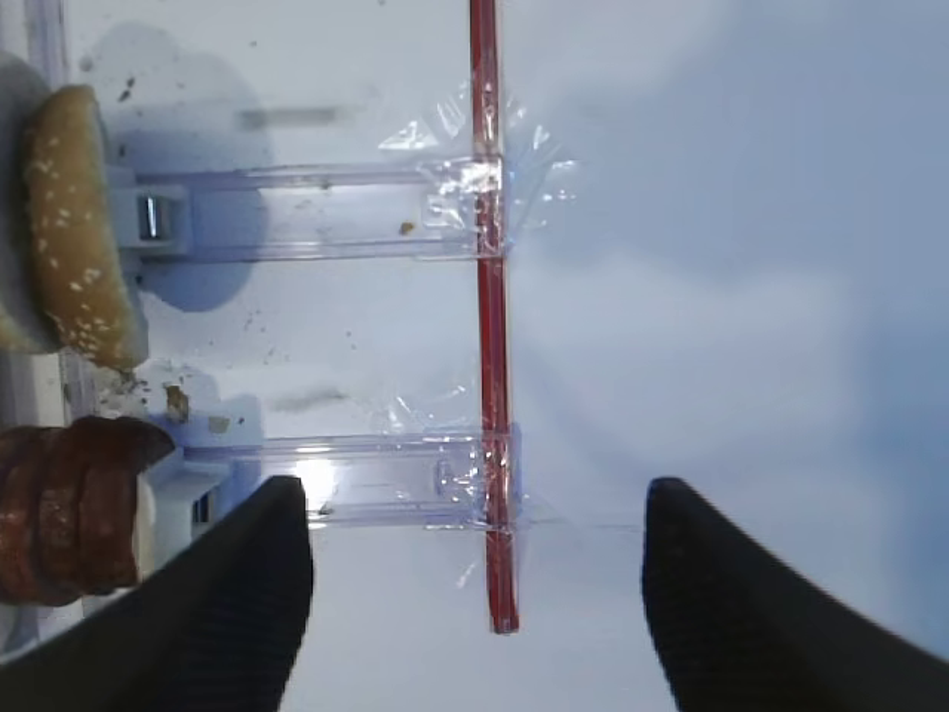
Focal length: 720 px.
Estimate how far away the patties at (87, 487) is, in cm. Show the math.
True size ≈ 6.0 cm
Opposite edges: (87, 417), (87, 595)
Size in pixels = 595 − 417 = 178 px
Depth = focal length × true size ÷ size in pixels = 720 × 6.0 ÷ 178 = 24.3 cm
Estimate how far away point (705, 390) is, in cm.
28.6
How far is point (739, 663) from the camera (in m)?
0.082
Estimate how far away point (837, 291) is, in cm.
28.1
